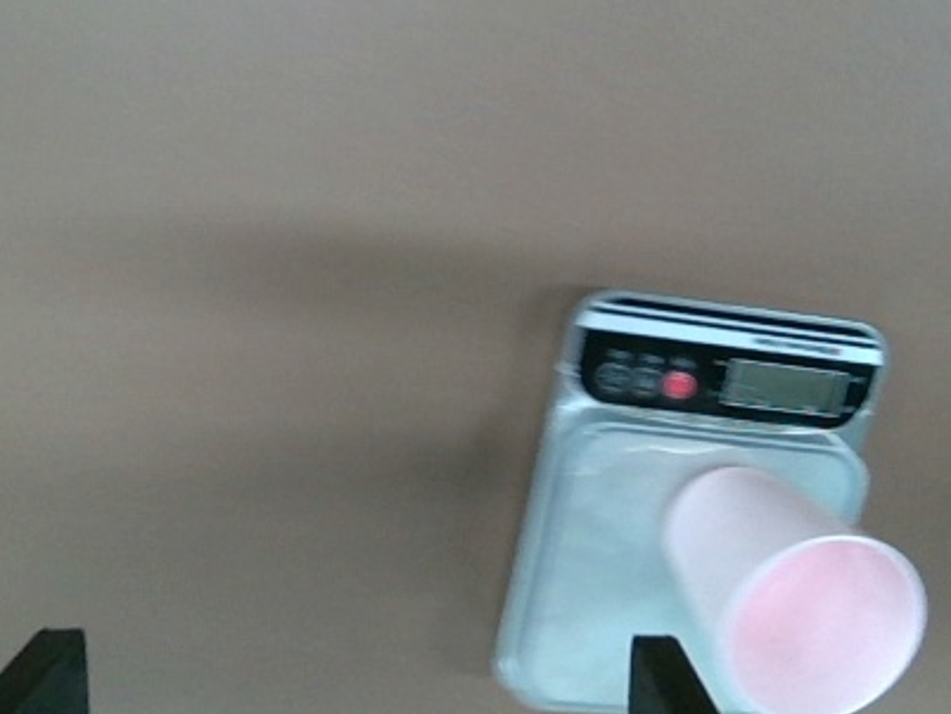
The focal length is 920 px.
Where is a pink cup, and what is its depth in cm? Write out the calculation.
Pixel: (779, 627)
Edges: (747, 469), (859, 707)
Span in the image = √((859 - 747)² + (707 - 469)²) = 263 px
Physical span ≈ 9.8 cm
Distance from the camera = focal length · physical span / span in the image = 920 · 9.8 / 263 = 34.3 cm
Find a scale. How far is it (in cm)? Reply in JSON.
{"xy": [674, 390], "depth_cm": 39.9}
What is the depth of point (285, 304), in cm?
39.3
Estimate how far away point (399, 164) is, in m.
0.381
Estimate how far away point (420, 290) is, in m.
0.397
